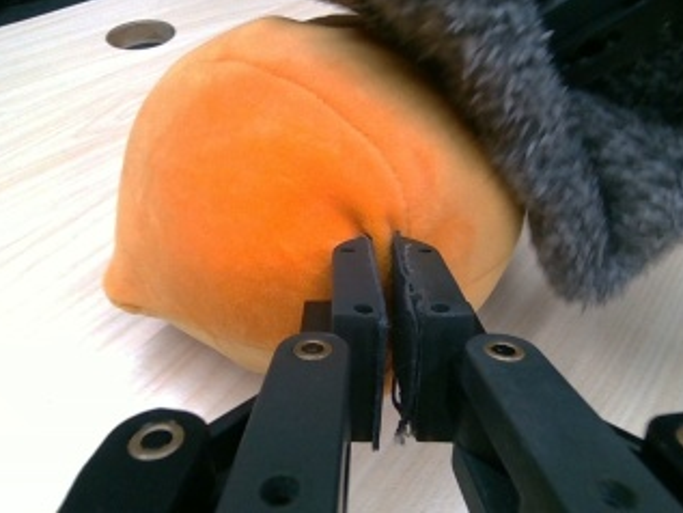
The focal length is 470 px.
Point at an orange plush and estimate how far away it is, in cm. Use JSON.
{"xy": [302, 149], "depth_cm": 9.4}
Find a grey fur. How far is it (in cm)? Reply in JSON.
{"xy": [612, 154], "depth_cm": 12.4}
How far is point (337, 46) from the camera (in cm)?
9.7
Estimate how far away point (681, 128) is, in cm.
12.3
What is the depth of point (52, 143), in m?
0.259
